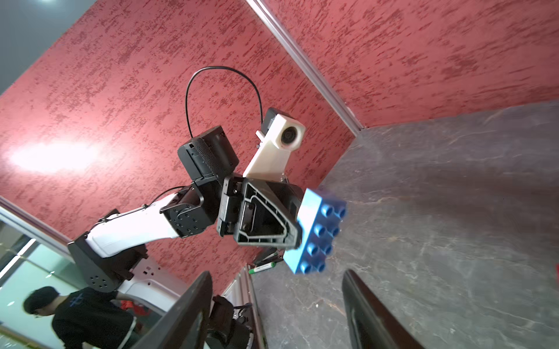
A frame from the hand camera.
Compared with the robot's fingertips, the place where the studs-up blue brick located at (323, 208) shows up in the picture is higher.
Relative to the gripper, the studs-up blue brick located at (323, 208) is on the right.
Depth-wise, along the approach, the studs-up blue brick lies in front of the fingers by 59 mm.
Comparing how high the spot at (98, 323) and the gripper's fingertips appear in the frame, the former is lower.
